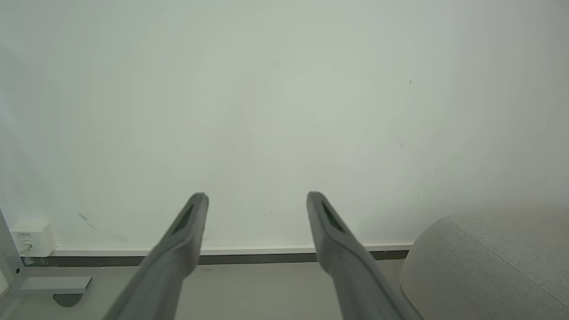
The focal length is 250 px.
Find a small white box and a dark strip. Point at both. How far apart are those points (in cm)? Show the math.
Small white box: at (32, 234), depth ≈ 64.2 cm
Dark strip: at (63, 261), depth ≈ 71.9 cm
Gap in the image plane ≈ 10.4 cm
Depth gap = 71.9 - 64.2 = 7.7 cm
Distance = √(gap in the image plane² + depth gap²) = √(10.4² + 7.7²) = 12.9 cm
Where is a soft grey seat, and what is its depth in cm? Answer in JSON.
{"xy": [487, 278], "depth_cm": 42.5}
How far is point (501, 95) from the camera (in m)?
0.66
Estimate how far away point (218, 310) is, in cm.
65.7
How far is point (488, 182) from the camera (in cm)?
78.7
